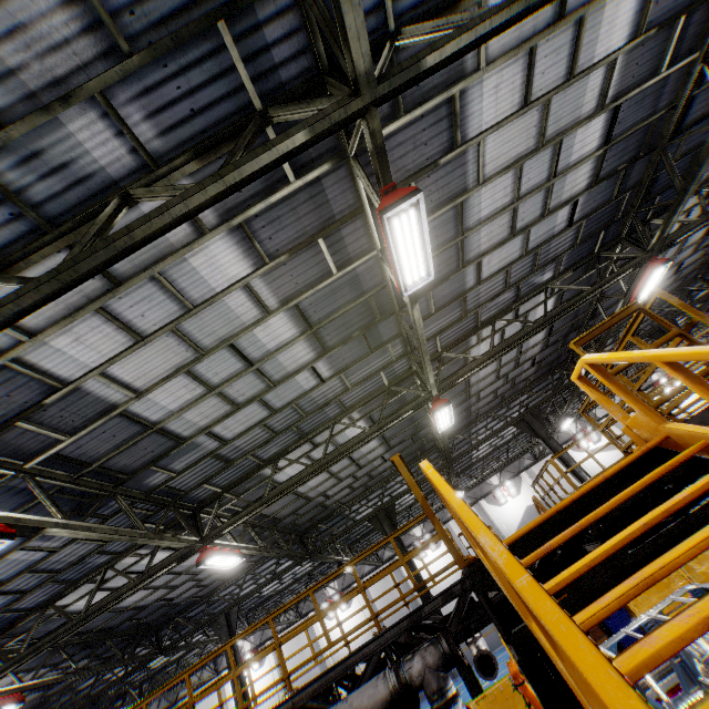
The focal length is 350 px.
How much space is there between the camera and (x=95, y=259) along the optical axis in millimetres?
3580

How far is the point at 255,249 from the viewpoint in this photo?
561 cm

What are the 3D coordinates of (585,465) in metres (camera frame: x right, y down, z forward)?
(17.97, 8.66, 27.58)

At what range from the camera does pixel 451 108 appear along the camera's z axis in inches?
217

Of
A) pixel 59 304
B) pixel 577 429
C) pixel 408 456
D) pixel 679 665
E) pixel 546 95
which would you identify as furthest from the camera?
pixel 577 429

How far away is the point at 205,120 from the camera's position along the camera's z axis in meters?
4.18

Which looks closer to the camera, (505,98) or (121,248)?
(121,248)

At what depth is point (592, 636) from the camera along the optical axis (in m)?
12.7

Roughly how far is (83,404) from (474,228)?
8186 mm

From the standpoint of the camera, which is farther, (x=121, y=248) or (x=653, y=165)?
(x=653, y=165)

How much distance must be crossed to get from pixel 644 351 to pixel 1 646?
57.7 ft

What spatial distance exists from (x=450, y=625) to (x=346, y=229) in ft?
24.2

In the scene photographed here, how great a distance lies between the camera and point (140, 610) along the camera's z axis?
13.9 m

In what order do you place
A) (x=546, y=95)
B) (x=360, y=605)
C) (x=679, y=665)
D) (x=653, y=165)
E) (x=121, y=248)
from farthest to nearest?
(x=360, y=605), (x=653, y=165), (x=679, y=665), (x=546, y=95), (x=121, y=248)

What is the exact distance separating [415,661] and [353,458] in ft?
24.9

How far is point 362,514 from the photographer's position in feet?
63.6

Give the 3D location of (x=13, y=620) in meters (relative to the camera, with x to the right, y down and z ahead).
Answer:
(-9.58, 7.49, 9.97)

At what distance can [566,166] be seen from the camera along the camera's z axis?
25.1 ft

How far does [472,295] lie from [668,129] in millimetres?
5595

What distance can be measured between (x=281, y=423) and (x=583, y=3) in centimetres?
981

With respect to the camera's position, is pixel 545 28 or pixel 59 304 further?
pixel 545 28

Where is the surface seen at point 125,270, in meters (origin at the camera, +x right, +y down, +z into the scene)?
(-3.18, -1.16, 4.92)

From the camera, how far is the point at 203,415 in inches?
305
